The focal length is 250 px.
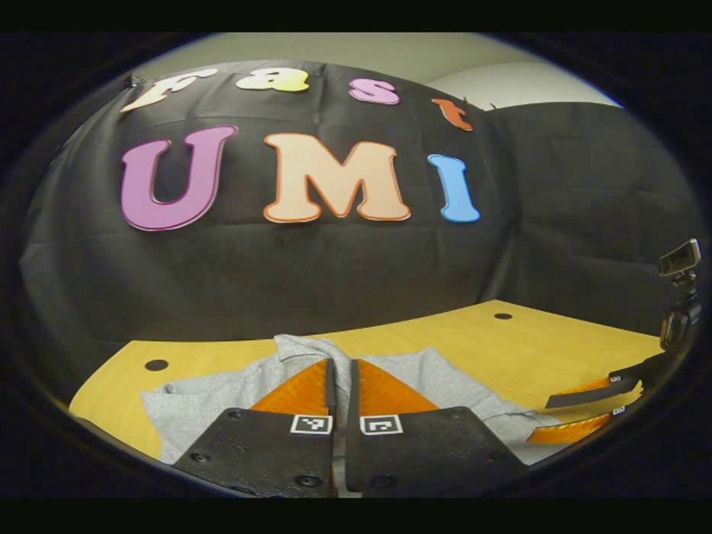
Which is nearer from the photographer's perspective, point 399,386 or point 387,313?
point 399,386

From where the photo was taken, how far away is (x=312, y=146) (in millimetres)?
476

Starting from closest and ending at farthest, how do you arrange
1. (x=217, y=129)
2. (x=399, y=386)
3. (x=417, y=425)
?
(x=417, y=425), (x=399, y=386), (x=217, y=129)

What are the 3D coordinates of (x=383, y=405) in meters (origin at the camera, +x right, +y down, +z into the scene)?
(0.011, 0.063, 0.082)

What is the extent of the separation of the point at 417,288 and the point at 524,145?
2.427 feet

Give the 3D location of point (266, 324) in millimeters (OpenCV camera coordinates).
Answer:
(-201, 147, 507)

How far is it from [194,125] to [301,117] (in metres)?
0.265

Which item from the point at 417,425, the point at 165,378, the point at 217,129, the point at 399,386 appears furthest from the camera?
the point at 217,129

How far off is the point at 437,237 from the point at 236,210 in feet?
1.686

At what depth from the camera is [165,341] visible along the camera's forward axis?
0.419 metres

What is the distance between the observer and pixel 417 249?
2.018ft

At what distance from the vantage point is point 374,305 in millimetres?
578

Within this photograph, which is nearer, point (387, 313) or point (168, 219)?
point (168, 219)

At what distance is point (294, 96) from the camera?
467 mm

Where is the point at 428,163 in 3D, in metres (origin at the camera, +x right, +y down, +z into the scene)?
(0.212, -0.341, 0.624)

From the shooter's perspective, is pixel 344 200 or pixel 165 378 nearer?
pixel 165 378

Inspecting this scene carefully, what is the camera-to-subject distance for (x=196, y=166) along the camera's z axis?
39.3 centimetres

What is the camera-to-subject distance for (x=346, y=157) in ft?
1.677

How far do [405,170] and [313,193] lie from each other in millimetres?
261

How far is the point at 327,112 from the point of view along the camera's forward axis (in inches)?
19.30

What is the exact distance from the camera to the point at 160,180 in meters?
0.373

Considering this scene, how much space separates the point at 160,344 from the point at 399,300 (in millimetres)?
615

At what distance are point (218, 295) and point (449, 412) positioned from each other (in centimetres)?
52.6
